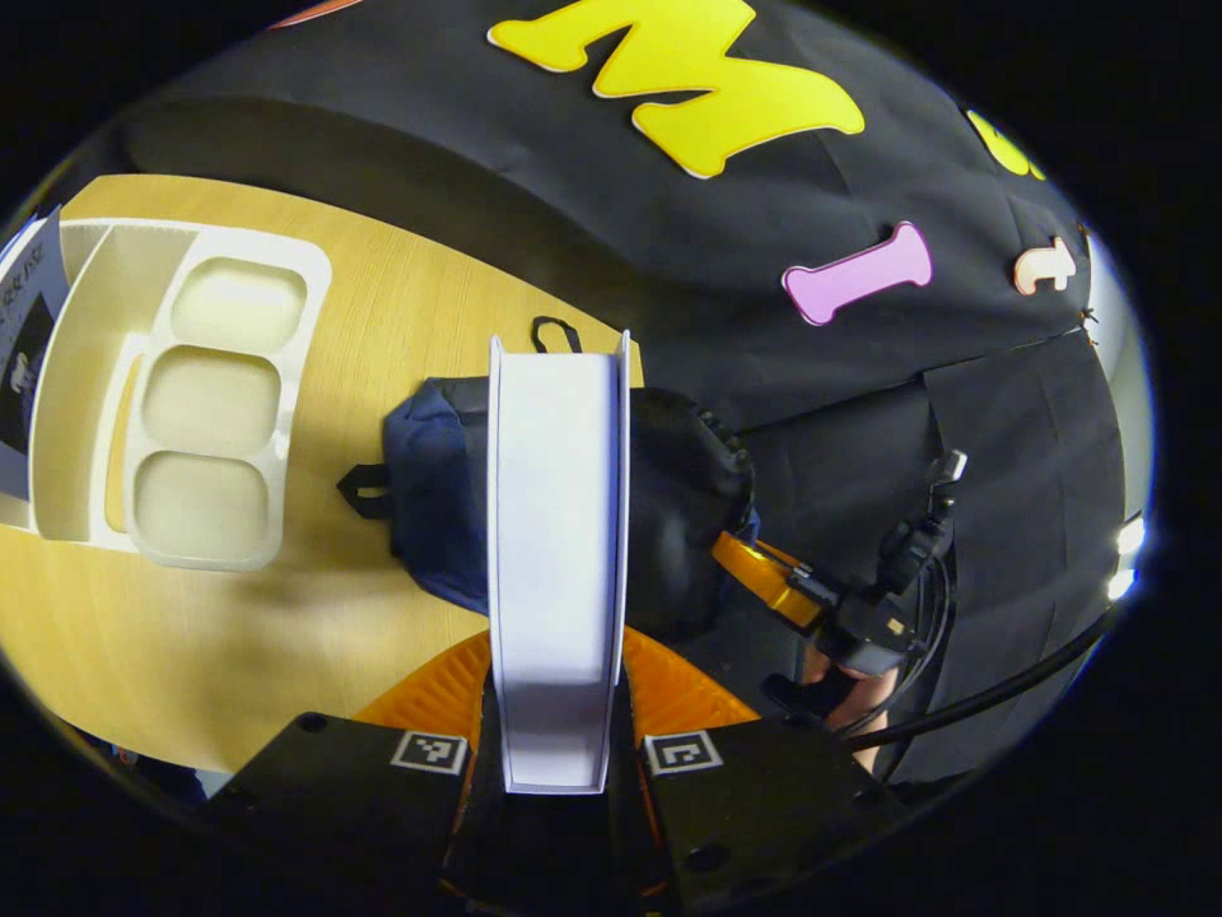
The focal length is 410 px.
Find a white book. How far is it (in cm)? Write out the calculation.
Location: (559, 392)
Endpoints: (488, 562), (625, 564)
Apparent span = sqrt((625 - 488)^2 + (564 - 562)^2) = 137 px
Physical span: about 3.9 cm
Depth = focal length * physical span / apparent span = 410 * 3.9 / 137 = 11.7 cm
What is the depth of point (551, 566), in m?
0.110
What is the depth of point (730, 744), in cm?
6.2
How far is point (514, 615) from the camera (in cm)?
10.9
